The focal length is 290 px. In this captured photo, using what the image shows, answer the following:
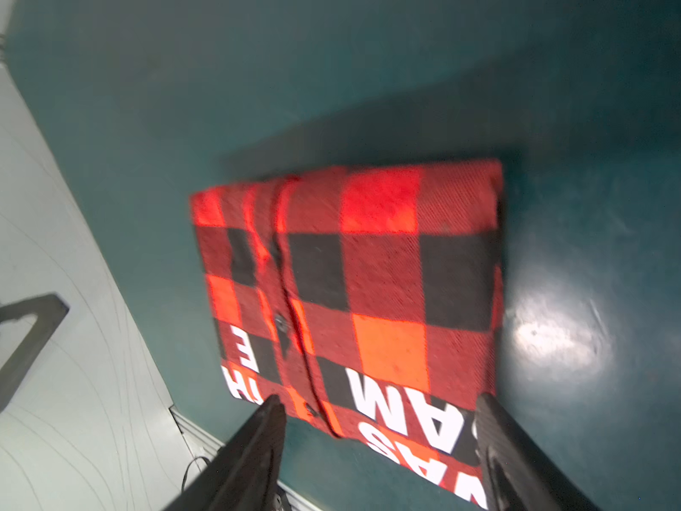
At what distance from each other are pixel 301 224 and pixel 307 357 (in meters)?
0.093

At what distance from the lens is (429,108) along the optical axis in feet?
0.484

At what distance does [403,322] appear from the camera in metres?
0.145

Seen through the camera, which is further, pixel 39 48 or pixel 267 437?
pixel 39 48

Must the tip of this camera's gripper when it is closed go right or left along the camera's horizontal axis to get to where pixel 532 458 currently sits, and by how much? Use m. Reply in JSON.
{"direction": "right", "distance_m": 0.038}

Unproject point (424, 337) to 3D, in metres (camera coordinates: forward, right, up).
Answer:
(0.140, 0.043, -0.038)

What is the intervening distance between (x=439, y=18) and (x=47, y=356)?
2.619 feet

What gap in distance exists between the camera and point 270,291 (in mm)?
209

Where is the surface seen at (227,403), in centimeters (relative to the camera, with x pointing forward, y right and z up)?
(49.8, -18.0, -22.7)

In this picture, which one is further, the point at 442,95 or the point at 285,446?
the point at 285,446

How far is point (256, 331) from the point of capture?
0.243 m

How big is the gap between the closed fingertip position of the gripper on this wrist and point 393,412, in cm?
7.8

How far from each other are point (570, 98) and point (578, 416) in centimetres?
16.1

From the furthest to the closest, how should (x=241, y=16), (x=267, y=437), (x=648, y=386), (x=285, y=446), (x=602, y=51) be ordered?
(x=285, y=446)
(x=241, y=16)
(x=648, y=386)
(x=602, y=51)
(x=267, y=437)

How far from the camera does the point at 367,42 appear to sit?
6.17 inches

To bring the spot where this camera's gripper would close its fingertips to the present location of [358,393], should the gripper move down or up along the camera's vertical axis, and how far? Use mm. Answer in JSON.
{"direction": "down", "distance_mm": 31}

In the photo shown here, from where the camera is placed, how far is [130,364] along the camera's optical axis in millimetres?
686

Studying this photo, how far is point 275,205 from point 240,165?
0.103 meters

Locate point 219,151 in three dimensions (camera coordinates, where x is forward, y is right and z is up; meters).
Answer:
(0.272, -0.108, 0.089)

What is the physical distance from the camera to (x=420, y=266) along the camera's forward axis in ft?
0.427

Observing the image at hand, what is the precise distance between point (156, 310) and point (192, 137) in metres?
0.368

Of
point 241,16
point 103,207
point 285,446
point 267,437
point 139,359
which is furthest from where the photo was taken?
point 139,359

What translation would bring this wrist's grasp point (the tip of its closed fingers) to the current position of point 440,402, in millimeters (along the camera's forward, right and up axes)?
(47, 42, -21)

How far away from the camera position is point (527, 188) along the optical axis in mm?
131

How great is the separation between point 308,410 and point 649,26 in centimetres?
26.4

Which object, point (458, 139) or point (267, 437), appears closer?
point (267, 437)

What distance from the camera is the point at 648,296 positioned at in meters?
0.116
